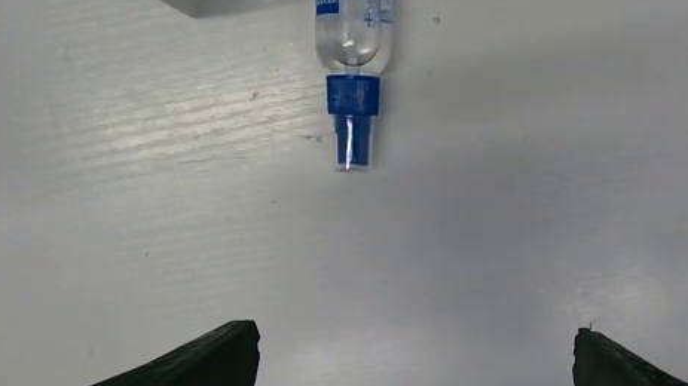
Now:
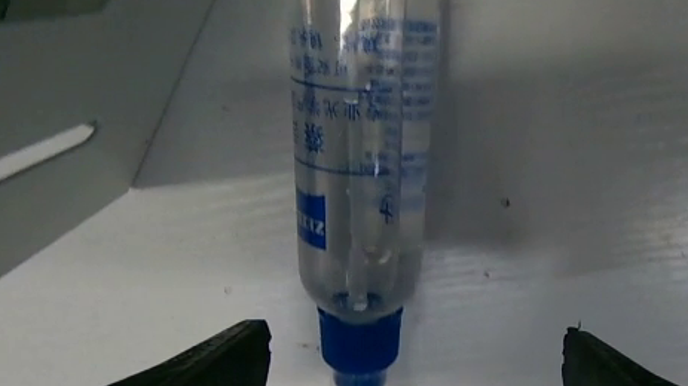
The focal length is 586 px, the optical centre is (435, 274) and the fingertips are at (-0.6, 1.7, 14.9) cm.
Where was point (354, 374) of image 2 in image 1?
[350, 116]
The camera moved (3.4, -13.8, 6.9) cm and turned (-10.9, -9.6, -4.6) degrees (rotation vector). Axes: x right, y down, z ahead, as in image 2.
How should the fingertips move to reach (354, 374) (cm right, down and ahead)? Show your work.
Same point in image 1: (350, 116)
Lens distortion: small
Corrected for the turn = (350, 116) rotated by (10.9, 9.6, 4.6) degrees = (465, -13)
Shift in y = -13 - 374 = -387 px
Pixels from centre = -13 - 274 = -287 px
Depth = (focal length * move down - pixels from centre * move ahead) / shift = (586 * (-13.8) - (-287) * 6.9) / (-387) = (-8086.8 - (-1980.3)) / (-387) = -6106.5 / (-387) = 15.8 cm
Right of the camera = (x - centre x) * depth / focal length = (354 - 435) * 15.8 / 586 = -2.2 cm
Down from the camera = (y - centre y) * depth / focal length = (374 - 274) * 15.8 / 586 = 2.7 cm
Offset = (right, down, depth) - fingertips = (-2.2, 2.7, 15.8) - (-0.6, 1.7, 14.9) = (-1.6, 1.0, 0.9) cm
Between the fingers? maybe
